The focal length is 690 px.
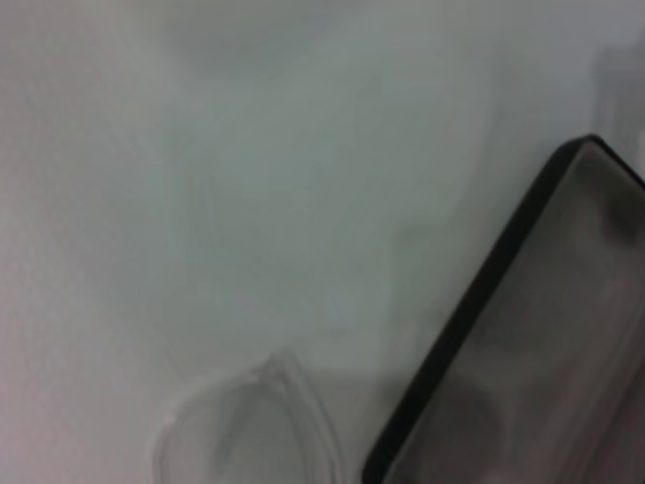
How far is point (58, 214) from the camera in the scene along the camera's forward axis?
0.694ft

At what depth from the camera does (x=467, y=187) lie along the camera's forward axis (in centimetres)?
27.0

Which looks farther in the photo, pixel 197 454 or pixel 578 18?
pixel 578 18

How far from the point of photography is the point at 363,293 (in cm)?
24.7

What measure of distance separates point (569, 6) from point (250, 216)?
0.564 feet

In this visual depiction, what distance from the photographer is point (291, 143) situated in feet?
0.80

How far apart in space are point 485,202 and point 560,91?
0.06 m

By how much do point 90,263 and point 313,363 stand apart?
80 millimetres

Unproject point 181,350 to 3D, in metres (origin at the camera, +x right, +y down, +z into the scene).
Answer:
(-0.045, 0.034, 0.221)

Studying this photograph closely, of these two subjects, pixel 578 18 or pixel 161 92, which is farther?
pixel 578 18

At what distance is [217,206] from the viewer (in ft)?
0.76

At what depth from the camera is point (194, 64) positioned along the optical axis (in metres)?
0.23

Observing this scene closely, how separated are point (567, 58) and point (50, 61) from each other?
20.5cm

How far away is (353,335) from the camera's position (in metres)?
0.24

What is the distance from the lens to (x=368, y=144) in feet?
0.84

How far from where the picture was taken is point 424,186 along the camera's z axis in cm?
26.3

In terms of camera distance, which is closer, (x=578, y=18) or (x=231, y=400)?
(x=231, y=400)

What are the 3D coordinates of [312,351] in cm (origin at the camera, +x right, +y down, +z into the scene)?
(-0.4, 3.7, 23.7)

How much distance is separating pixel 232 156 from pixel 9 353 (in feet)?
0.30

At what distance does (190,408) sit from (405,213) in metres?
0.10

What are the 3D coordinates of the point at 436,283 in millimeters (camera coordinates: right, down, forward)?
(42, 15, 260)
